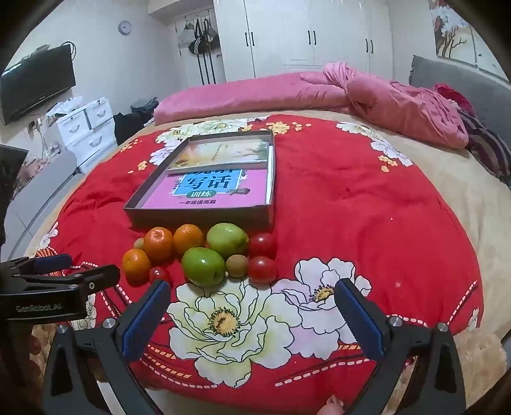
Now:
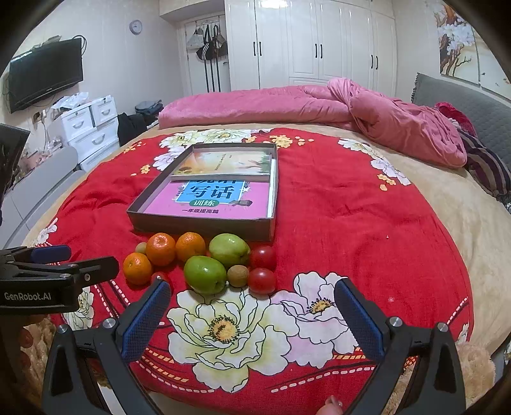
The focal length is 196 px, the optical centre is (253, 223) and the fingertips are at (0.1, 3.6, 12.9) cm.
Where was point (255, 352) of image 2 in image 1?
[256, 345]
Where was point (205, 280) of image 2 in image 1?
[203, 272]
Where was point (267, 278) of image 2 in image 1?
[267, 267]
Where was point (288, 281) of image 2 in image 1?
[289, 269]
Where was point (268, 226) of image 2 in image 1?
[266, 212]
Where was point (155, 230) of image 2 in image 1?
[153, 224]
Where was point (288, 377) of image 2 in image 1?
[293, 369]
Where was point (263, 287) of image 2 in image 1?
[264, 276]
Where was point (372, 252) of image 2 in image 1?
[376, 234]
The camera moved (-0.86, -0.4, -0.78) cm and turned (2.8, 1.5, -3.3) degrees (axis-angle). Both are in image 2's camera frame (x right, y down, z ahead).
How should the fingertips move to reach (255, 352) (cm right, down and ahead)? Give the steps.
In image 1: (256, 345)
Lens distortion: large, but it mostly cancels out here
Without the rotation = (256, 345) rotated by (-2.8, -1.5, 3.3) degrees = (243, 359)
Shift in x = 243 - 255 = -12 px
Pixels from centre = 243 - 253 = -10 px
Depth = (focal length * move right - pixels from centre * move ahead) / shift = (196 * (-0.86) - (-10) * (-0.78)) / (-12) = (-168.56 - 7.8) / (-12) = -176.36 / (-12) = 14.7 cm
Right of the camera ≈ 0.1 cm
Down from the camera ≈ 11.5 cm
Offset = (right, down, depth) - fingertips = (0.1, 11.5, 14.7) - (0.1, 3.6, 12.9) = (0.0, 7.9, 1.8) cm
Between the fingers? no
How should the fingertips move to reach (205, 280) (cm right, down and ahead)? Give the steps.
In image 1: (203, 272)
Lens distortion: small
Without the rotation = (203, 272) rotated by (-2.8, -1.5, 3.3) degrees = (194, 280)
Shift in x = 194 - 205 = -11 px
Pixels from centre = 194 - 253 = -59 px
Depth = (focal length * move right - pixels from centre * move ahead) / shift = (196 * (-0.86) - (-59) * (-0.78)) / (-11) = (-168.56 - 46.02) / (-11) = -214.58 / (-11) = 19.5 cm
Right of the camera ≈ -5.0 cm
Down from the camera ≈ 6.0 cm
Offset = (right, down, depth) - fingertips = (-5.0, 6.0, 19.5) - (0.1, 3.6, 12.9) = (-5.1, 2.4, 6.6) cm
Between the fingers? no
